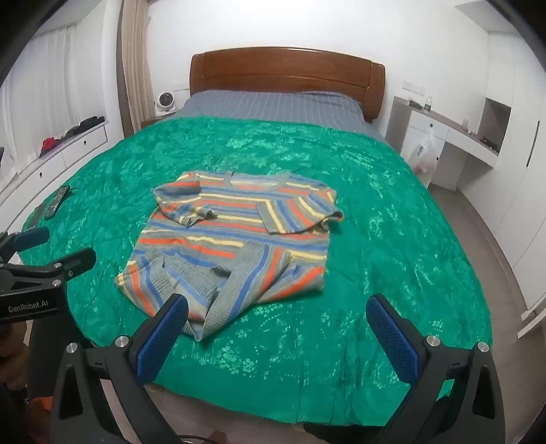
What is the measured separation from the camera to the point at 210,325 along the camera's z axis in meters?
0.251

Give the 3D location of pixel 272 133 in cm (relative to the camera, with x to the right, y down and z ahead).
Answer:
(-1.2, -46.1, 89.4)

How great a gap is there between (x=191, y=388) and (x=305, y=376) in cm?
15.5

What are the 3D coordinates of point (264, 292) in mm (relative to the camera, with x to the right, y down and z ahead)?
(-15, 84, 294)

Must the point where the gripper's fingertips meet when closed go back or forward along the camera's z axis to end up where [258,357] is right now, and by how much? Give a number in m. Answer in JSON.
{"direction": "forward", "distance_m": 0.114}

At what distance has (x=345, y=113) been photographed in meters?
1.322

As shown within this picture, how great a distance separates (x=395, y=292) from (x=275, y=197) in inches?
13.06

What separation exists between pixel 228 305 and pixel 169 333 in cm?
19.6

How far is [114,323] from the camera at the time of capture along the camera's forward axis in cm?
25.2

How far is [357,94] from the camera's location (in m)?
1.463

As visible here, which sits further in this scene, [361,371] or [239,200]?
[239,200]

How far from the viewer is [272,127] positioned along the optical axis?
38.12 inches

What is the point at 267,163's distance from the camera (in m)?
0.636

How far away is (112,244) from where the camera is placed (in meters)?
0.351

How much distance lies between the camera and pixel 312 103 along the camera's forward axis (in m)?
1.394

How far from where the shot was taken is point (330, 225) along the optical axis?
430 mm

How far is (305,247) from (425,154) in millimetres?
1657

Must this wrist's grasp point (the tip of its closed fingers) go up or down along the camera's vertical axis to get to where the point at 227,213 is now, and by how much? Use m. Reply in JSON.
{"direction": "up", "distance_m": 0.078}

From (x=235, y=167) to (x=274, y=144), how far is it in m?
0.256

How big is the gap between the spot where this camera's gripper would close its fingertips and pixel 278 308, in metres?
0.177

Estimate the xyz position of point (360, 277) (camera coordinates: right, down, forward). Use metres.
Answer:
(0.146, 0.076, 0.336)

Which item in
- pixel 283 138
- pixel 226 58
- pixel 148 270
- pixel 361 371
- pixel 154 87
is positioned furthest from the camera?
pixel 154 87

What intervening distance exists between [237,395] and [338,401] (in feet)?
0.449

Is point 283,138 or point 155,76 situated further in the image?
point 155,76

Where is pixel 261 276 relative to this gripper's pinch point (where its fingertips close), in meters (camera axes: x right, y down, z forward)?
(-0.022, 0.026, 0.170)

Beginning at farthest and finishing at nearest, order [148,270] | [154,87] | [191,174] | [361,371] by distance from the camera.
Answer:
1. [154,87]
2. [191,174]
3. [148,270]
4. [361,371]

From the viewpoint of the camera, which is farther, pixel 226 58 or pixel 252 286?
pixel 226 58
